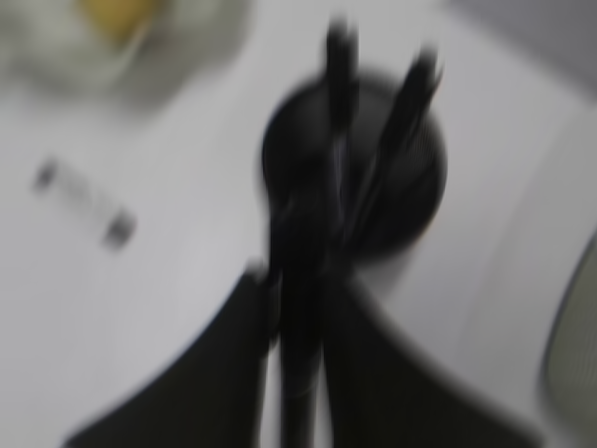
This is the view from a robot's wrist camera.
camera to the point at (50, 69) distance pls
27 cm.
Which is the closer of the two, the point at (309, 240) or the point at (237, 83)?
The point at (309, 240).
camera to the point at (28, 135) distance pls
27 cm.
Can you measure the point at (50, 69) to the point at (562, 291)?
33 cm.
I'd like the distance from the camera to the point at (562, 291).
28 cm.
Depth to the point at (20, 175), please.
27 cm.
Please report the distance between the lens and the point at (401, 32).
29 cm.
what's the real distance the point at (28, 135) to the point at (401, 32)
23 cm.
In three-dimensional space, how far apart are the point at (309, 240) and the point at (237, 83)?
20 cm.
